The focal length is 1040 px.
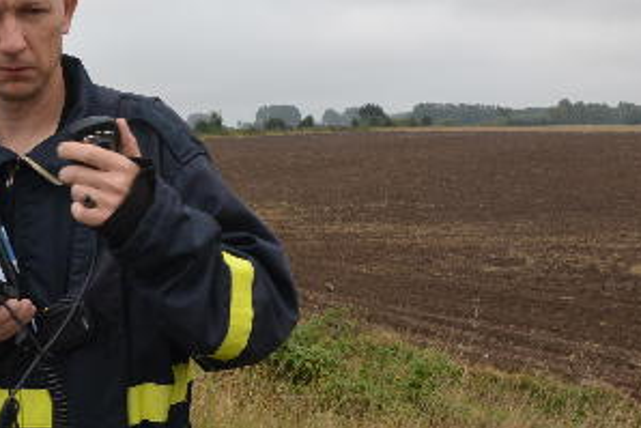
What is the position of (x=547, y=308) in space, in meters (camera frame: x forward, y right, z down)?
(16.41, 3.33, 1.39)

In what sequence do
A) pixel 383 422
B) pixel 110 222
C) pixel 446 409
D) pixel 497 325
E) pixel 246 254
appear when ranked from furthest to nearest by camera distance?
pixel 497 325, pixel 446 409, pixel 383 422, pixel 246 254, pixel 110 222

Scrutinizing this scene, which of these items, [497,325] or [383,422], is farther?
[497,325]

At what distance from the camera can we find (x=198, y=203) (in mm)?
1775

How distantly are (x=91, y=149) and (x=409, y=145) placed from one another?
200 ft

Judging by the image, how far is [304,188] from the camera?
38.4 m

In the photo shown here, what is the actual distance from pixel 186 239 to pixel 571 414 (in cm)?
768

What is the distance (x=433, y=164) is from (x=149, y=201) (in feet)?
152

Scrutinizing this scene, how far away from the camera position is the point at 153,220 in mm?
1486

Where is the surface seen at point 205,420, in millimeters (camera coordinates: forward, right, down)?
(6106, -679, 1203)

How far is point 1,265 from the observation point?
65.0 inches

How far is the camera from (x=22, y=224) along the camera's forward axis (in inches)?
68.0

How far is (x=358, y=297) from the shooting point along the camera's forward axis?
16754mm

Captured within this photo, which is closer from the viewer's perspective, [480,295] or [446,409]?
[446,409]

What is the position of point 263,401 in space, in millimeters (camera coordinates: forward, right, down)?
(7471, -418, 1322)

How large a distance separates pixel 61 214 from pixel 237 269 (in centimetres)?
32

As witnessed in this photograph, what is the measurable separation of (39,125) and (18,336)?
416 millimetres

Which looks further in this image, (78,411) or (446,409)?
(446,409)

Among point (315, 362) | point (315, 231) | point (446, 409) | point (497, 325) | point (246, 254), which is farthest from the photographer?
point (315, 231)

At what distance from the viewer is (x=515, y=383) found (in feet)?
35.1

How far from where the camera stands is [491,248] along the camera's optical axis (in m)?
23.5

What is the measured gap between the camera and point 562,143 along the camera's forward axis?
6246cm

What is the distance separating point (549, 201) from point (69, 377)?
32.8 meters
